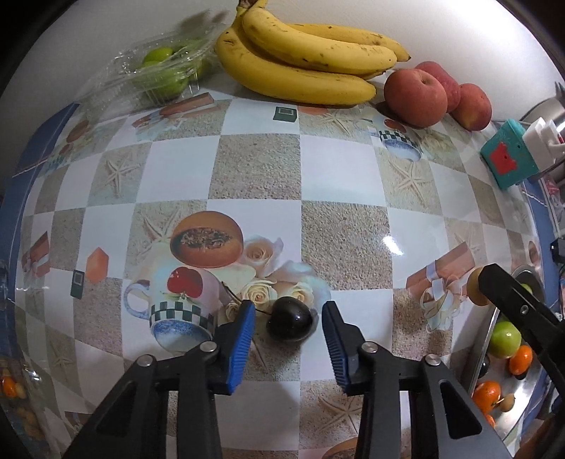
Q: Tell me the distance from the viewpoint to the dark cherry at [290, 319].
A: 4.5 in.
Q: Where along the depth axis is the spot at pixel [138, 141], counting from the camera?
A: 6.2 in.
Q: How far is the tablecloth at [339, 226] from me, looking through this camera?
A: 5.8 in.
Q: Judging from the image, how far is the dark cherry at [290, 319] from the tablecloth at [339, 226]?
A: 2.9 in.
